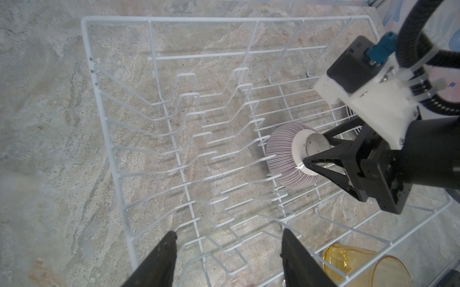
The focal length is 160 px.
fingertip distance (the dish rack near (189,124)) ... 218 mm
